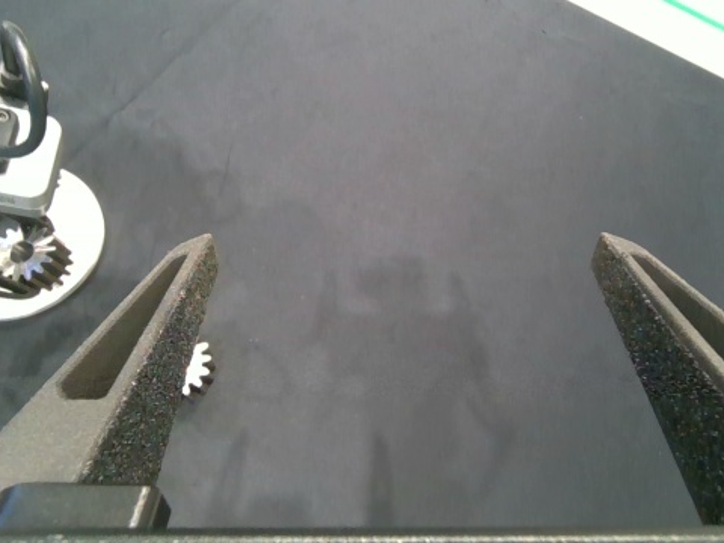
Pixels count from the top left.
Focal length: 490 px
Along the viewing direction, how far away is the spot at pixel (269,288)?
approx. 413mm
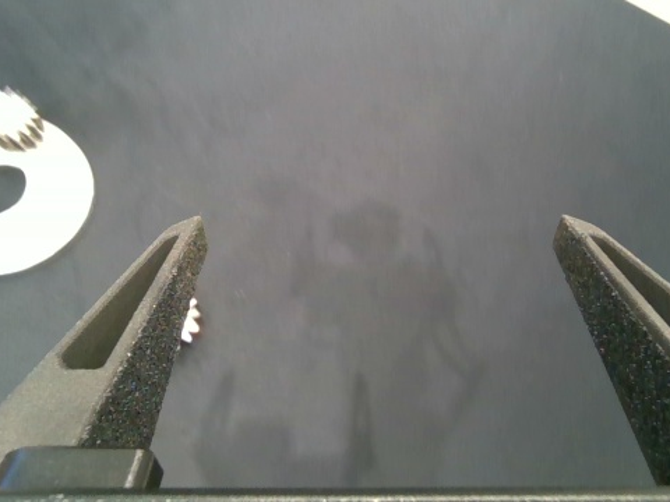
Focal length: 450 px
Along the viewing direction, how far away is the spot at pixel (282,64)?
approx. 451mm
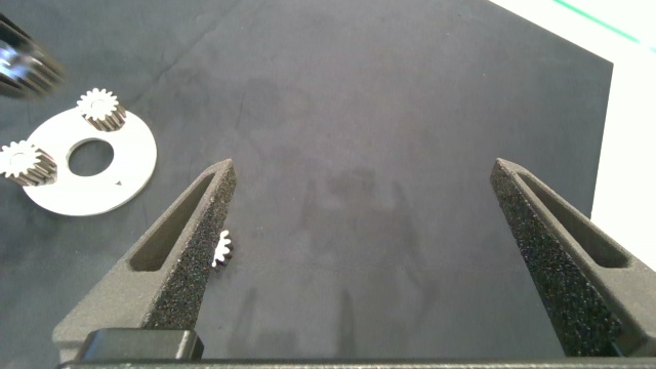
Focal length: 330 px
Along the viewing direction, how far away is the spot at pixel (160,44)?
approx. 461mm
